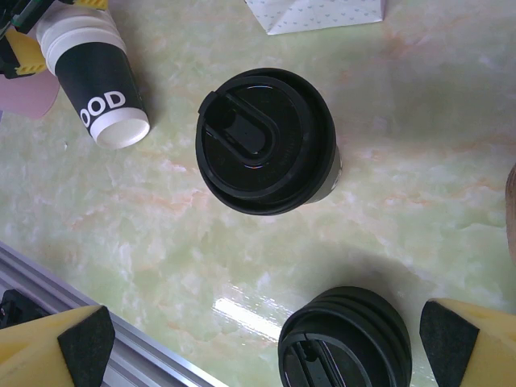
Question: hey, could you tell me where the black lid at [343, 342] is compared to the gripper's fingertips? i'd like x, y, z in mm, with the camera's axes being x right, y down, z forward.
Answer: (49, 54, 98)

Question: If the camera's axes are x right, y down, z forward, what are the coordinates of the cup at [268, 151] relative to the camera, in mm?
Answer: (4, -24, 173)

